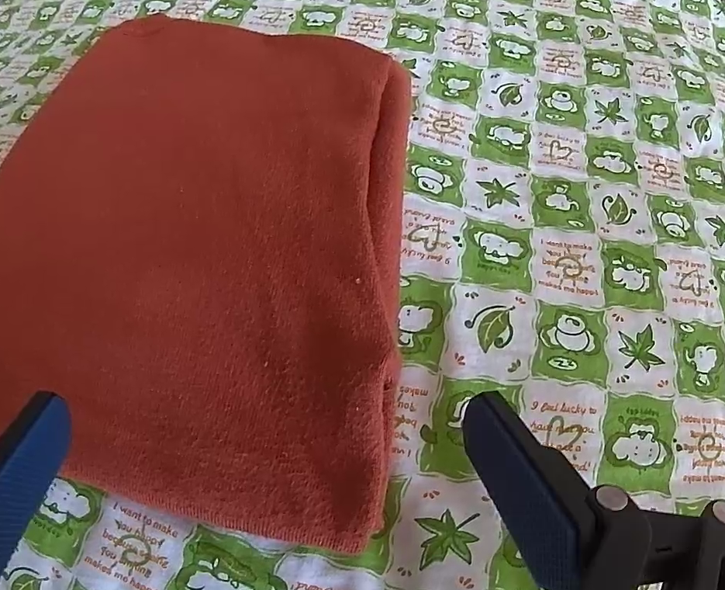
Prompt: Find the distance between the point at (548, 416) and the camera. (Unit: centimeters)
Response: Roughly 20.1cm.

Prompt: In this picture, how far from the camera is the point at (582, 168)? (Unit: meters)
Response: Roughly 0.291m.

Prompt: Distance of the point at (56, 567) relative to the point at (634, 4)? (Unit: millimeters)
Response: Roughly 608mm.

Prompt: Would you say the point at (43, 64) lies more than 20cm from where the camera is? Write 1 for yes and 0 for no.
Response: 1

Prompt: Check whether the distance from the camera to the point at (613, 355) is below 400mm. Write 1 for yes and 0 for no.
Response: 1

